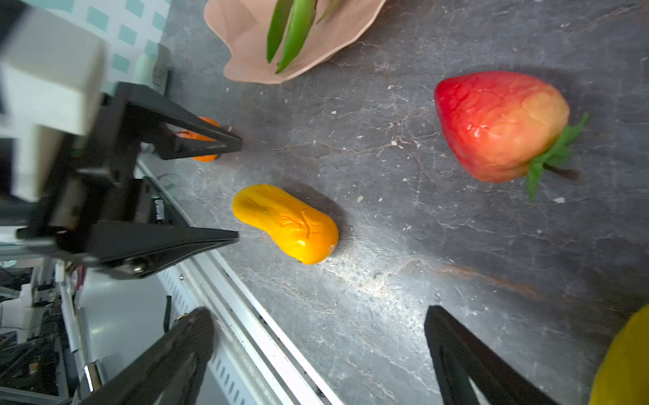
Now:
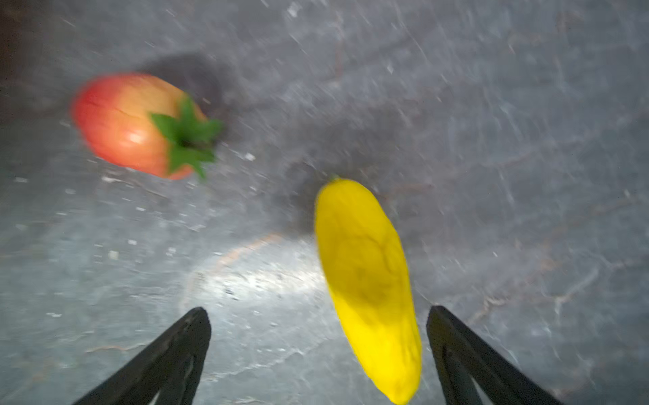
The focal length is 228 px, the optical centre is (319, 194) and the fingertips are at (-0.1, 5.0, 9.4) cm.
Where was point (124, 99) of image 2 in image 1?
[535, 102]
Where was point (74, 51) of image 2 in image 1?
[435, 35]
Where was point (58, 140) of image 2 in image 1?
[378, 98]
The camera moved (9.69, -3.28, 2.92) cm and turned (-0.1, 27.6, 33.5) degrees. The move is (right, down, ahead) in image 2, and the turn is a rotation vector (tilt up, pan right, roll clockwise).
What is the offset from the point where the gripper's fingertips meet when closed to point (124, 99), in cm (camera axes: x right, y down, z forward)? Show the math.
Match in image 1: (535, 102)
Lens distortion: small
Corrected for the turn = (535, 102) rotated by (0.1, -27.6, -33.5) degrees = (326, 65)
Parallax in x = 326 - 124 = 202 px
Pixels from centre = 326 - 319 = 7 px
Depth = (focal length × move right - pixels from centre × move ahead) / parallax = (228 × 9.69 - 7 × 2.92) / 202 = (2209.32 - 20.44) / 202 = 2188.88 / 202 = 10.8 cm
Right of the camera ≈ -9.3 cm
Down from the camera ≈ -4.2 cm
From the fingertips = (right, down, depth) - fingertips = (-9.3, -4.2, 10.8) - (-0.1, 5.0, 9.4) = (-9.2, -9.2, 1.4) cm
Is that point where the fingertips would close? no
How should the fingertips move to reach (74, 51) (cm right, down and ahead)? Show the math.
Match in image 1: (435, 35)
Lens distortion: small
Corrected for the turn = (435, 35) rotated by (0.1, -27.6, -33.5) degrees = (221, 32)
Parallax in x = 221 - 74 = 147 px
Pixels from centre = 221 - 319 = -98 px
Depth = (focal length × move right - pixels from centre × move ahead) / parallax = (228 × 9.69 - (-98) × 2.92) / 147 = (2209.32 - (-286.16)) / 147 = 2495.48 / 147 = 17.0 cm
Right of the camera ≈ -18.4 cm
Down from the camera ≈ -10.0 cm
From the fingertips = (right, down, depth) - fingertips = (-18.4, -10.0, 17.0) - (-0.1, 5.0, 9.4) = (-18.3, -15.0, 7.6) cm
Is that point where the fingertips would close? no
